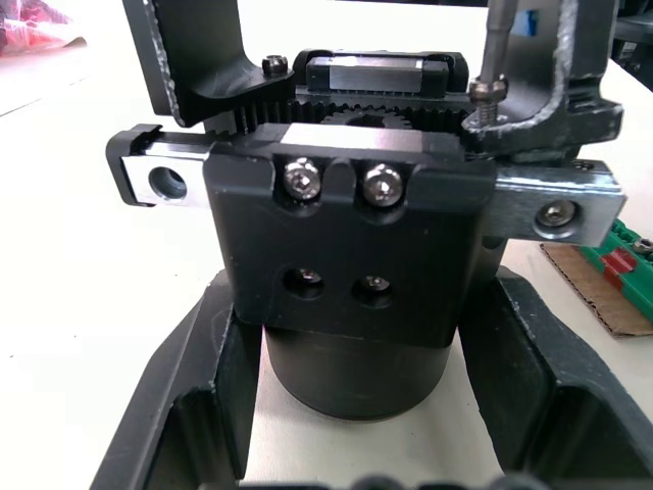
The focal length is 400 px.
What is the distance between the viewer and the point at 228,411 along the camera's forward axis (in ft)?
0.198

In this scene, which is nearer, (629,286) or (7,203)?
(629,286)

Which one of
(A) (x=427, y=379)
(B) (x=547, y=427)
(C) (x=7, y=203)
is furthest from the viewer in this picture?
(C) (x=7, y=203)

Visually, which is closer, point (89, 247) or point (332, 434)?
point (332, 434)

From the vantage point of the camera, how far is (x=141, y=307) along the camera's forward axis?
120 mm

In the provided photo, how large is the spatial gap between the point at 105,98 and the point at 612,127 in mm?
281

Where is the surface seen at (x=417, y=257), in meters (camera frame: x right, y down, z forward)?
(0.012, 0.002, 0.054)

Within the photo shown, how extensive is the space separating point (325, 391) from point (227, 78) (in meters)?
0.063

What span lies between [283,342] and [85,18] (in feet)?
1.356

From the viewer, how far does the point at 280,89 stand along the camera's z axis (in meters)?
0.071

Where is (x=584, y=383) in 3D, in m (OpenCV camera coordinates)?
(0.036, 0.020, 0.056)

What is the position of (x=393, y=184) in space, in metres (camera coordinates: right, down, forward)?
(0.008, -0.008, 0.052)

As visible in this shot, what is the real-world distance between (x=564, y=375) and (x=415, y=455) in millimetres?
45

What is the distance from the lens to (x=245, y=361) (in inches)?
2.83

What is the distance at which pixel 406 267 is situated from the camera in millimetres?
55

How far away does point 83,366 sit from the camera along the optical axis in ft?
0.340

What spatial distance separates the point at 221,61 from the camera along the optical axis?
7.2 cm

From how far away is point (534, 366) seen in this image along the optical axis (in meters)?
0.060

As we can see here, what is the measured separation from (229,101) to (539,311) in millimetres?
62

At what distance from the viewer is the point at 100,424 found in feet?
0.301

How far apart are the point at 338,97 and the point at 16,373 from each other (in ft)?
0.347

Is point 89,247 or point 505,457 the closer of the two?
point 505,457

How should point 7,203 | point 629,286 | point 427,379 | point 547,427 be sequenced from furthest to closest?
1. point 7,203
2. point 629,286
3. point 427,379
4. point 547,427
